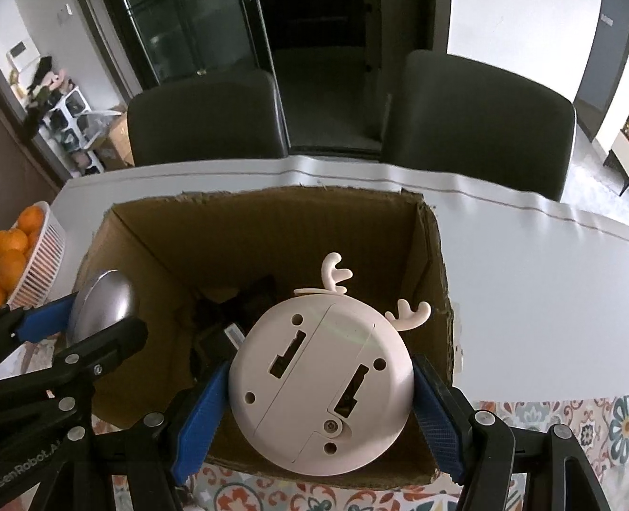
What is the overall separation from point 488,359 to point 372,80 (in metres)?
1.385

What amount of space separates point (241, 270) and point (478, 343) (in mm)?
239

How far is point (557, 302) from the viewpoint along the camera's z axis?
0.255 metres

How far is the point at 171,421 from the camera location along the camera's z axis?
2.68 inches

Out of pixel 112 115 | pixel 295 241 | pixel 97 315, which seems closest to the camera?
pixel 97 315

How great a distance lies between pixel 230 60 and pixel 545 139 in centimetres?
130.2

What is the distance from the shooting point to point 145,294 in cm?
23.5

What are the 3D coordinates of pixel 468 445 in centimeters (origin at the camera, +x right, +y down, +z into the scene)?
(4.1, 4.9, 5.8)

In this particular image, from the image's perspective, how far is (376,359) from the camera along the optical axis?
92mm

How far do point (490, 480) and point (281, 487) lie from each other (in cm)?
22.9

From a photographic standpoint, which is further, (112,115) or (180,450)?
(112,115)

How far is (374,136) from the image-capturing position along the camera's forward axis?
1.509 m

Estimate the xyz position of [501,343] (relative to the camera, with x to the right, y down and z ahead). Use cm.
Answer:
(19.1, 8.5, 24.4)

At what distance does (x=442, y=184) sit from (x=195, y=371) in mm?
371

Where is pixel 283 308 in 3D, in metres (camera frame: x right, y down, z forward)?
(-0.011, 0.019, 0.105)

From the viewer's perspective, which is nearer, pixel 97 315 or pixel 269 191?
pixel 97 315

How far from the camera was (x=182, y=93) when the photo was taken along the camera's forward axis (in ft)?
1.413

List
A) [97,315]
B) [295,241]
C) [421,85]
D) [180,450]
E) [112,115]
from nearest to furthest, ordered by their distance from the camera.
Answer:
[180,450], [97,315], [295,241], [421,85], [112,115]

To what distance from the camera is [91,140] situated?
47.12 inches

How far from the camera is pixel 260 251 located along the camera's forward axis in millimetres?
223

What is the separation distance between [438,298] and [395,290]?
0.116 m

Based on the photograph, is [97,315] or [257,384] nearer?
[257,384]

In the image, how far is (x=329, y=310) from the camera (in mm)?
102
